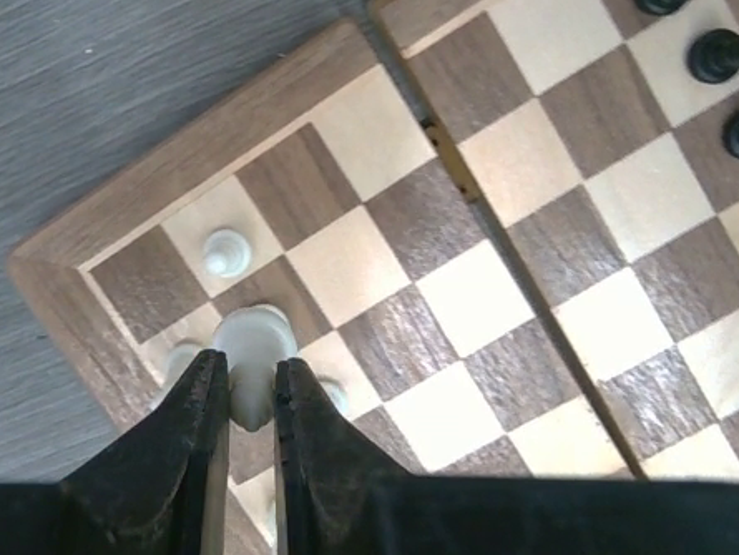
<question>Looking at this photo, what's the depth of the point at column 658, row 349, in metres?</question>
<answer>Roughly 0.248 metres from the viewpoint.</answer>
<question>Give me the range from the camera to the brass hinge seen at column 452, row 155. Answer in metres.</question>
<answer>Close to 0.238 metres.</answer>
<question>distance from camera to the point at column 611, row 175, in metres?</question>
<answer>It's 0.237 metres away.</answer>
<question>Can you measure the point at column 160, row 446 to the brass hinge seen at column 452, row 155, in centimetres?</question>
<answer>16.8 centimetres or so.</answer>
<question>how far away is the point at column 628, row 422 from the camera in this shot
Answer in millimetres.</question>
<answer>Around 252 millimetres.</answer>
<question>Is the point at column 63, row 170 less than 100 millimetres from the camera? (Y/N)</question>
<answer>N</answer>
